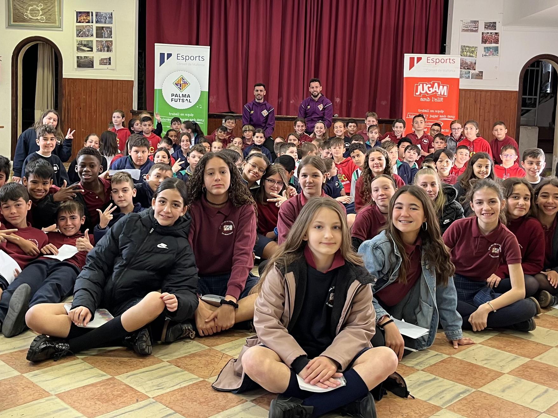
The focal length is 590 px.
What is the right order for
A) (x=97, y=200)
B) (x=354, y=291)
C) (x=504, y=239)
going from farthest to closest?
(x=97, y=200)
(x=504, y=239)
(x=354, y=291)

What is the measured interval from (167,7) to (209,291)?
8026mm

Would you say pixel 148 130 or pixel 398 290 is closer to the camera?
pixel 398 290

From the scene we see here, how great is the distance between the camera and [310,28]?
10.4 m

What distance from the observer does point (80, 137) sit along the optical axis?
10.2m

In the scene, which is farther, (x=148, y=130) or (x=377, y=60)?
(x=377, y=60)

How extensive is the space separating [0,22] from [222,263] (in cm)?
854

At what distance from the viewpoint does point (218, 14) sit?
1018cm

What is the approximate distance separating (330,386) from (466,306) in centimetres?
143

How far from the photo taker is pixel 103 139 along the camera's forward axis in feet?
19.8

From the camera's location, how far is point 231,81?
1038 centimetres

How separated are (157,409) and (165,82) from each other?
7.47 metres

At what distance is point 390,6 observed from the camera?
10.4 meters

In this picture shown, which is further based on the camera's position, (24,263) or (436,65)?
(436,65)

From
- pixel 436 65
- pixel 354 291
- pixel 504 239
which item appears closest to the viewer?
pixel 354 291

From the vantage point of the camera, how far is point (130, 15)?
9757 mm

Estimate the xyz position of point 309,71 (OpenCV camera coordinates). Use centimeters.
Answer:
(54, -244, 1052)

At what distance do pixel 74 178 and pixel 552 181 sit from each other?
11.5 feet

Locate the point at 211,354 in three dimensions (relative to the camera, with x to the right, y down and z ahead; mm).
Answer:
(-309, 664, 2697)

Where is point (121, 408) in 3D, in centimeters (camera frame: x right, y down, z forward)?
(-56, 72, 211)

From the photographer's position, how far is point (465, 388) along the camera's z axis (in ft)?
7.93

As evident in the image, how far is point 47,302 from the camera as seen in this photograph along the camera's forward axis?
9.65 feet

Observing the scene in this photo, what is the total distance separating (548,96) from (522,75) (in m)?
2.70
